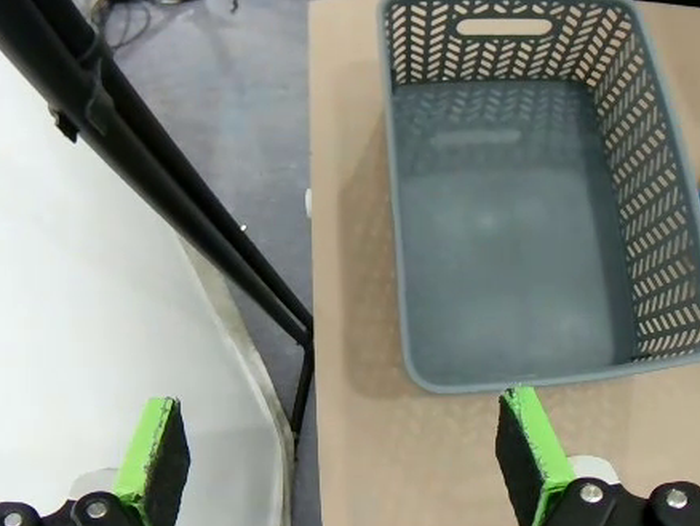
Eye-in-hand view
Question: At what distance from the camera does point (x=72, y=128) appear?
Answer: 27.8 cm

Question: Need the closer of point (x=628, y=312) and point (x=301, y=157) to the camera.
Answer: point (x=628, y=312)

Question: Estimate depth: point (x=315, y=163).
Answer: 51.6 cm

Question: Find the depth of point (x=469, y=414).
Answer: 45.7 cm

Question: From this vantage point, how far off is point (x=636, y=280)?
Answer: 45.9 cm

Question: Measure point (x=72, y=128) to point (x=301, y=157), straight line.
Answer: 120.8 cm

